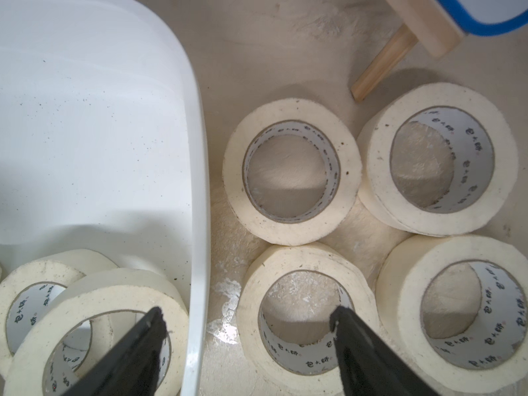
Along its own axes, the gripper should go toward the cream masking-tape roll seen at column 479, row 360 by 19 centimetres to the right and 11 centimetres down.
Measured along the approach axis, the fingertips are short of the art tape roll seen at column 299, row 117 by 13 centimetres.
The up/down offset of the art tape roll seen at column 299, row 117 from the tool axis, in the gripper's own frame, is 6 centimetres up.
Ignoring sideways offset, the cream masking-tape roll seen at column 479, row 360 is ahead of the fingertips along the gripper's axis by 5 centimetres.
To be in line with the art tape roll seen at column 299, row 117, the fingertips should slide 4 centimetres to the right.
